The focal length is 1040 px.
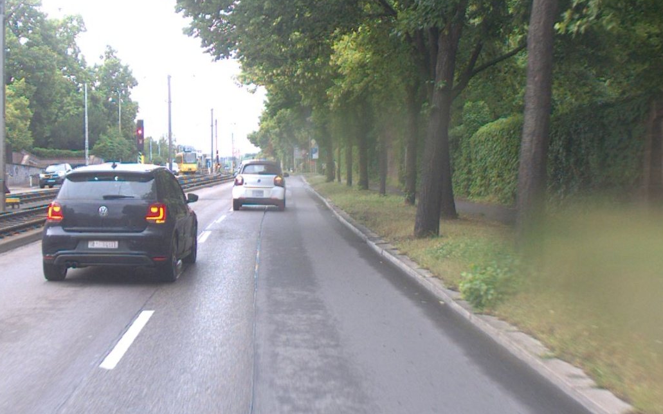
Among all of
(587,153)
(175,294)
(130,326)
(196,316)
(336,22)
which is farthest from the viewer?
(587,153)

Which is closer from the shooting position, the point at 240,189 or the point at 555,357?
the point at 555,357

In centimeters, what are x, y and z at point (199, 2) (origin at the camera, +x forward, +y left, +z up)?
(2190, 282, 415)

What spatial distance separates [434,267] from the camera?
46.5 feet

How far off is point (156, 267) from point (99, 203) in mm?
972

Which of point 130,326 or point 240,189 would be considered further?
point 240,189

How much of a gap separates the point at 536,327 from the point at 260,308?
305 centimetres

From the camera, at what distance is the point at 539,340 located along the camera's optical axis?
866cm

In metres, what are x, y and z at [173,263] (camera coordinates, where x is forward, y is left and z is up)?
(12.54, 1.91, -0.66)

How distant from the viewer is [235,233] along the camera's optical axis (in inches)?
867

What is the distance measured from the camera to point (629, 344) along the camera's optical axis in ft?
25.5

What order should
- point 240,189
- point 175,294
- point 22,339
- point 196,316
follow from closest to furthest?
point 22,339
point 196,316
point 175,294
point 240,189

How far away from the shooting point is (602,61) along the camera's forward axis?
63.4ft

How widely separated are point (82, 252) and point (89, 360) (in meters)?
3.96

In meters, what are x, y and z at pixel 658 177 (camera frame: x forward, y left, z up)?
(20.79, -6.45, 0.57)

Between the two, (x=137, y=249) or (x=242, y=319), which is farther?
(x=137, y=249)

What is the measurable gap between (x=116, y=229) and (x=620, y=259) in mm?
6499

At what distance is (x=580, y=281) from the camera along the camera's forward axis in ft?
33.9

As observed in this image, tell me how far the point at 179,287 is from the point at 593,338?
18.9 ft

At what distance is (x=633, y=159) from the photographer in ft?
72.7

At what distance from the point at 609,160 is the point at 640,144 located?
2.10 metres

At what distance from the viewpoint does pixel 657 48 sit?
18734 mm

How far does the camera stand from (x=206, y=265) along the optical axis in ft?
50.1
